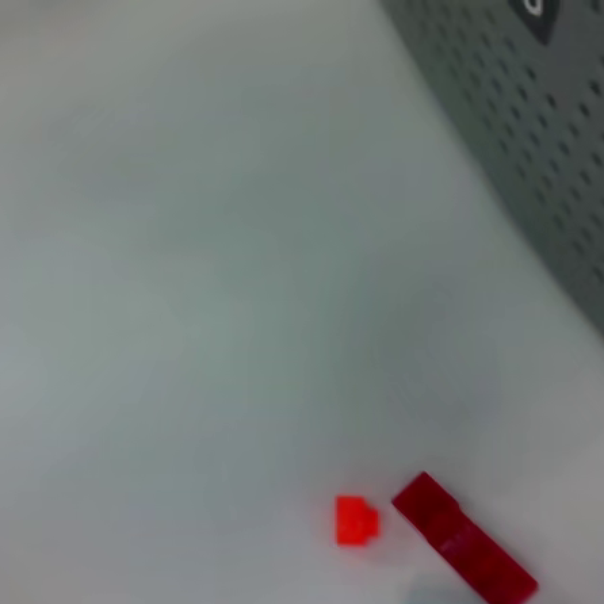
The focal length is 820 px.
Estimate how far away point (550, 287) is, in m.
0.293
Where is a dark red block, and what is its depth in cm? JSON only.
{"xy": [493, 574], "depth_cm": 26.9}
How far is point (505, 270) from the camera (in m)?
0.299
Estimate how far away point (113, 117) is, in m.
0.341
